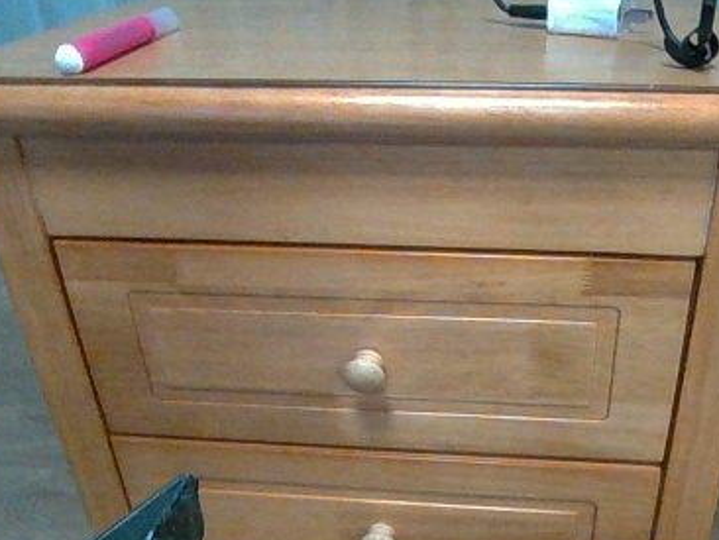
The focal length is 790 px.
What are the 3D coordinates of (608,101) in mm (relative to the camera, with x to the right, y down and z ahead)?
(119, -81, 371)

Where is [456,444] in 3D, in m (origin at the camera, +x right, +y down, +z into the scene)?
(0.063, 0.113, 0.496)

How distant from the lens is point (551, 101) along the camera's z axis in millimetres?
376

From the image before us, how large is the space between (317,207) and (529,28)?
0.198m

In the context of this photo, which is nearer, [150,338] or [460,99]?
[460,99]

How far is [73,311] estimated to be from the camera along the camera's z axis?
50.2cm

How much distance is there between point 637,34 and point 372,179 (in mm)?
201

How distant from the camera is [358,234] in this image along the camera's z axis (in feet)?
1.443

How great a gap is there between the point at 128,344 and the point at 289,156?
0.172 m

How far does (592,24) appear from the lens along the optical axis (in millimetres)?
481

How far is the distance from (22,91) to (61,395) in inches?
8.00

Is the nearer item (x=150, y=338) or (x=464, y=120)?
(x=464, y=120)

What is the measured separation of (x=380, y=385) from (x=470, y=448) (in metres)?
0.079

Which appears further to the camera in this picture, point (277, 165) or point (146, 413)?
point (146, 413)

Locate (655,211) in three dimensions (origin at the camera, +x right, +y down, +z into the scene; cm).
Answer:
(15.4, -3.1, 39.6)

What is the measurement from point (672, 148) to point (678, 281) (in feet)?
0.254

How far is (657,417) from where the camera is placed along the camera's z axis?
45.6 centimetres

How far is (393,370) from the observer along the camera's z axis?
47.8 cm

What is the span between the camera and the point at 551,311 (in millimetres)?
438

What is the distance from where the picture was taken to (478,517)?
52.5cm

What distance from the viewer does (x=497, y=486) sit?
1.663ft
